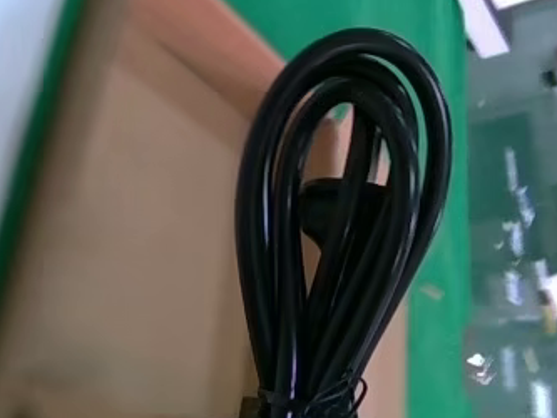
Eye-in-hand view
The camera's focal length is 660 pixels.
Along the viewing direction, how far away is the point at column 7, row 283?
In camera coordinates, the point at column 7, row 283 has a depth of 26.3 centimeters.
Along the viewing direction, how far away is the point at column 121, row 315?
In camera coordinates, the point at column 121, row 315 has a depth of 32.2 centimeters.
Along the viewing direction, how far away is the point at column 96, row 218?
In camera coordinates, the point at column 96, row 218 has a depth of 31.8 centimeters.
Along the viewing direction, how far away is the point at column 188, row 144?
In camera coordinates, the point at column 188, row 144 has a depth of 38.6 centimeters.
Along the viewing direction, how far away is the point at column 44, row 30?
In camera coordinates, the point at column 44, row 30 has a depth of 30.6 centimeters.
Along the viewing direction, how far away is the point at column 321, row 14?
In camera coordinates, the point at column 321, row 14 has a depth of 56.5 centimeters.
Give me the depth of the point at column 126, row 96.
Looking through the camera, the point at column 126, row 96 is about 34.7 centimeters away.
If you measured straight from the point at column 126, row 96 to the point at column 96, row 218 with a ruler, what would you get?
The Euclidean distance from the point at column 126, row 96 to the point at column 96, row 218 measures 7.2 centimeters.
